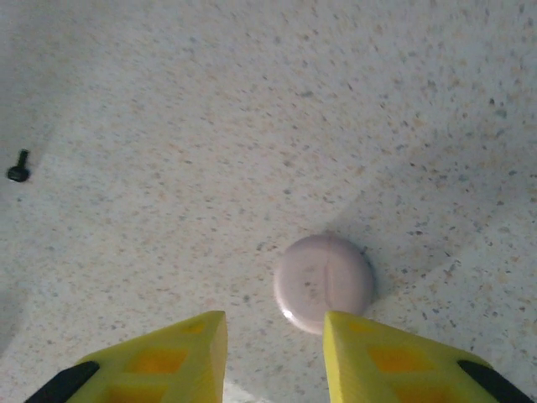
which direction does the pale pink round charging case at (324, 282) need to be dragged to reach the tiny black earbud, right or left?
left
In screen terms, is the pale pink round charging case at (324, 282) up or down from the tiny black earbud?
down
